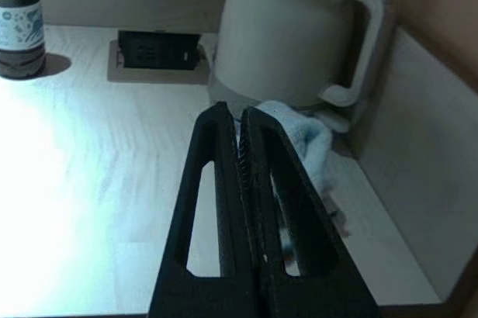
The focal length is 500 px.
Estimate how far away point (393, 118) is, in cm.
46.4
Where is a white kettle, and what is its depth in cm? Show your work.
Position in the image: (283, 39)
Edge pixels: (221, 18), (380, 56)
Apparent span = √((380 - 221)² + (56 - 18)²) = 163 px
Real span ≈ 17.3 cm
Distance = focal length × real span / apparent span = 500 × 17.3 / 163 = 53.1 cm
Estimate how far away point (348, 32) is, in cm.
49.7
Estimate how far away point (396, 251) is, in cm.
43.5
